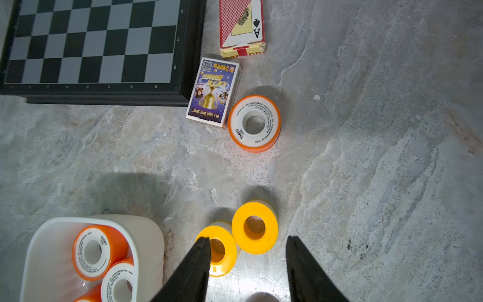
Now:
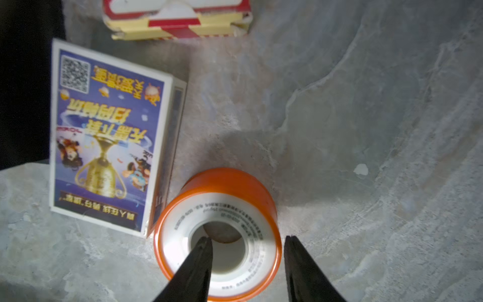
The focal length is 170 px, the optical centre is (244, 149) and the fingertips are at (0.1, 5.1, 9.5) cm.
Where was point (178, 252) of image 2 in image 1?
[237, 125]
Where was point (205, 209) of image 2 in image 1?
[249, 105]
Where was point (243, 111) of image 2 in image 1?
[263, 78]
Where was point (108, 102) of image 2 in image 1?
[216, 73]
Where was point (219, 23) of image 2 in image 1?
[255, 46]
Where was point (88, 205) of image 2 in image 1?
[201, 113]
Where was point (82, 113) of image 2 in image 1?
[206, 78]
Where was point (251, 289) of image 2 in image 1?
[268, 142]
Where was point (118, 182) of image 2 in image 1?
[214, 102]
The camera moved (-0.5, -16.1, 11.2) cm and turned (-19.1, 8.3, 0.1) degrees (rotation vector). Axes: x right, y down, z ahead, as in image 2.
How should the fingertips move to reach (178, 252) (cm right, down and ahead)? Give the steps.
Same point in image 1: (237, 125)
Lens distortion: small
Without the rotation = (237, 125) rotated by (19.1, -8.3, -0.1) degrees = (209, 61)
Parallax in y = 61 - 252 = -191 px
Pixels from centre = 61 - 149 = -88 px
Depth = (focal length * move down - pixels from centre * move ahead) / parallax = (170 * (-16.1) - (-88) * 11.2) / (-191) = (-2737 - (-985.6)) / (-191) = -1751.4 / (-191) = 9.2 cm
Right of the camera ≈ -3.6 cm
Down from the camera ≈ 5.2 cm
From the fingertips = (right, down, depth) - fingertips = (-3.6, 5.2, 9.2) - (0.1, 5.1, 9.5) = (-3.7, 0.1, -0.3) cm
Between the fingers? maybe
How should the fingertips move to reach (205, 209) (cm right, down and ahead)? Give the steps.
Same point in image 1: (249, 105)
Lens distortion: small
Without the rotation = (249, 105) rotated by (19.1, -8.3, -0.1) degrees = (223, 35)
Parallax in y = 35 - 209 = -174 px
Pixels from centre = 35 - 149 = -114 px
Depth = (focal length * move down - pixels from centre * move ahead) / parallax = (170 * (-16.1) - (-114) * 11.2) / (-174) = (-2737 - (-1276.8)) / (-174) = -1460.2 / (-174) = 8.4 cm
Right of the camera ≈ -1.9 cm
Down from the camera ≈ 2.8 cm
From the fingertips = (right, down, depth) - fingertips = (-1.9, 2.8, 8.4) - (0.1, 5.1, 9.5) = (-2.0, -2.3, -1.1) cm
Between the fingers? no
